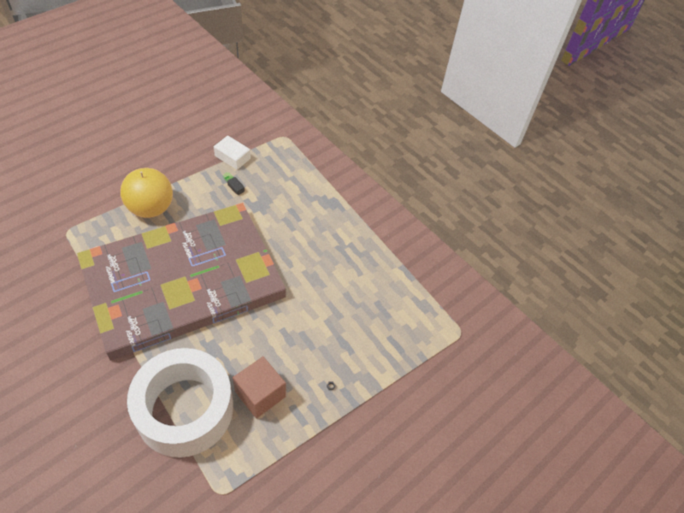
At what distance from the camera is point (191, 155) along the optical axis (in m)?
0.980

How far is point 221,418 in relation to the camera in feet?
2.256

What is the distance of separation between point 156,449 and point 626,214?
6.130 ft

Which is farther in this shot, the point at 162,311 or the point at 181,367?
the point at 162,311

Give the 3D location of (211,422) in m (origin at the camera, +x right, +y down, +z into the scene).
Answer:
(-0.144, 0.183, 0.683)

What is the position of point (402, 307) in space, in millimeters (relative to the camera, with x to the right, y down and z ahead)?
(82, 69, 844)

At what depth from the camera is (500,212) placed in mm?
2069

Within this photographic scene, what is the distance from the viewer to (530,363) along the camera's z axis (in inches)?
31.95

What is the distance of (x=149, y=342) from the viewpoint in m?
0.774

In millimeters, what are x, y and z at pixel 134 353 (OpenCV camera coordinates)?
(-259, 121, 776)

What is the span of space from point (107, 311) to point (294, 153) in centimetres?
38.6

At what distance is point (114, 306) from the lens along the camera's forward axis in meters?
0.786

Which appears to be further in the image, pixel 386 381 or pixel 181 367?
pixel 386 381

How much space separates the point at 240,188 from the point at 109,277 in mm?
232

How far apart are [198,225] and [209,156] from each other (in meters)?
0.159

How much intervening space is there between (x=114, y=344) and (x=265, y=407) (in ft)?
0.663

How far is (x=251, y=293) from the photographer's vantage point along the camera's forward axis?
812mm

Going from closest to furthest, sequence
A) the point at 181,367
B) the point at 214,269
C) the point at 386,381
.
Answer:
the point at 181,367 < the point at 386,381 < the point at 214,269

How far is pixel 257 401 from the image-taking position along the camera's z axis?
70.6 centimetres

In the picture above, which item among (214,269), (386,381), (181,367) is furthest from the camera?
(214,269)

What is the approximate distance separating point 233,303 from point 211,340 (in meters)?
0.054

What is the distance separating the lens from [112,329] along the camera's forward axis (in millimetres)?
768

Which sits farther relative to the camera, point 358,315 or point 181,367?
point 358,315
